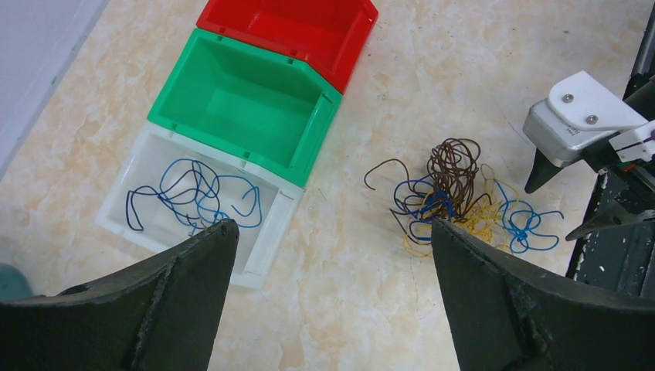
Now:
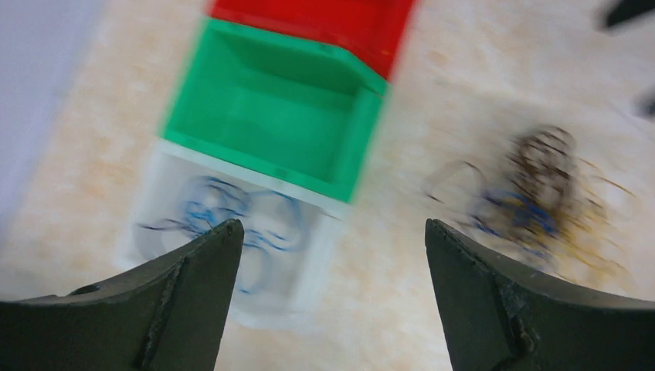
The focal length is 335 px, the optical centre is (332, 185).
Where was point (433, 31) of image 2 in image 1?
[381, 57]
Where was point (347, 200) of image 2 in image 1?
[301, 185]
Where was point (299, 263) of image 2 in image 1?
[257, 237]
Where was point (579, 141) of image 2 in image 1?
[486, 151]
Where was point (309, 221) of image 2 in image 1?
[268, 202]
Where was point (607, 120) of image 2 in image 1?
[507, 136]
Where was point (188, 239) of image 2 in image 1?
[162, 212]
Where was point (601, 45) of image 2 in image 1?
[505, 80]
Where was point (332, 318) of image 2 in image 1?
[281, 285]
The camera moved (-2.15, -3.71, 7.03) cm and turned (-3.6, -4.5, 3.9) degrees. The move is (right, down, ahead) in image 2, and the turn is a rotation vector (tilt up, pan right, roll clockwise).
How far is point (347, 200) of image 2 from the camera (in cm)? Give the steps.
Match in image 1: (301, 185)
Lens distortion: small
Corrected for the turn = (301, 185) rotated by (3.6, 4.5, -3.9) degrees = (327, 165)
Disparity in y = 165 - 200 = -35 px
Pixels from centre = 165 - 185 = -20 px
Depth = (focal length · move down - pixels from centre · move ahead) / disparity = (335 · (-3.71) - (-20) · 7.03) / (-35) = (-1242.85 - (-140.6)) / (-35) = -1102.25 / (-35) = 31.5 cm
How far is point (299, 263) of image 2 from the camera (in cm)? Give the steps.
Match in image 1: (257, 237)
Lens distortion: small
Corrected for the turn = (257, 237) rotated by (3.6, 4.5, -3.9) degrees = (288, 219)
Disparity in y = 219 - 263 = -44 px
Pixels from centre = 219 - 185 = 34 px
Depth = (focal length · move down - pixels from centre · move ahead) / disparity = (335 · (-3.71) - 34 · 7.03) / (-44) = (-1242.85 - 239.02) / (-44) = -1481.87 / (-44) = 33.7 cm
